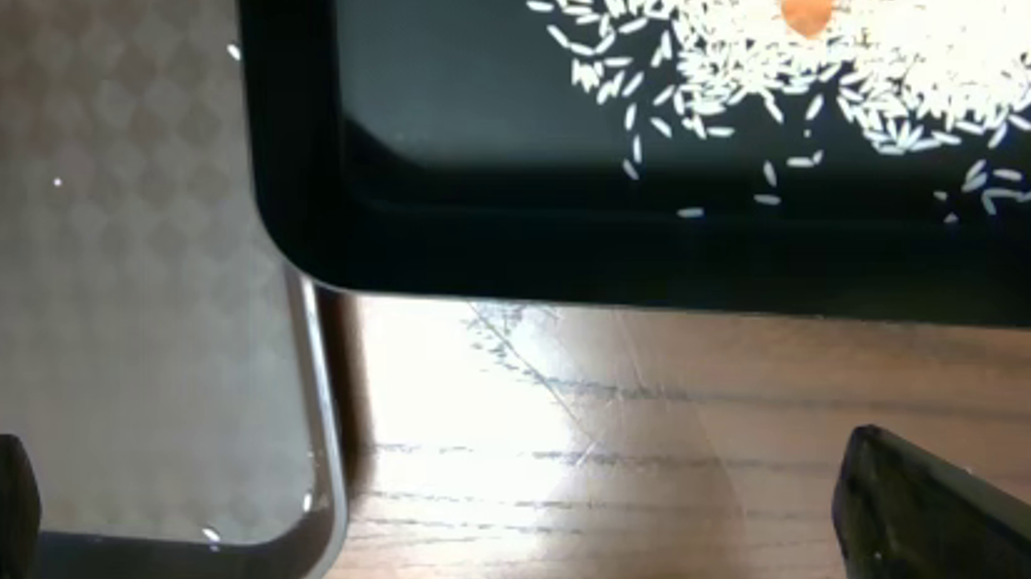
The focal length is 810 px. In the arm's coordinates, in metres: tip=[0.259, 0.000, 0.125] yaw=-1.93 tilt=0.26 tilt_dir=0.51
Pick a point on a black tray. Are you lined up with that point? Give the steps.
Black tray: pixel (440, 183)
Spot straight below the gripper: (522, 208)
Offset right in the picture ≈ -0.023 m
Offset up in the picture ≈ 0.005 m
Picture right, in the arm's axes = (cos(yaw), sin(yaw)) = (cos(-1.93), sin(-1.93)) = (-0.352, -0.936)
Picture up, in the arm's axes = (-sin(yaw), cos(yaw)) = (0.936, -0.352)
Move = offset right × picture right + offset up × picture up = -0.023 × (-0.352, -0.936) + 0.005 × (0.936, -0.352) = (0.013, 0.020) m
New position = tip + move = (0.259, 0.000) + (0.013, 0.020) = (0.272, 0.020) m
Distance to move = √(0.013² + 0.020²) = 0.024 m
Lined up (within 0.02 m)? 0.024 ≥ 0.02, so no
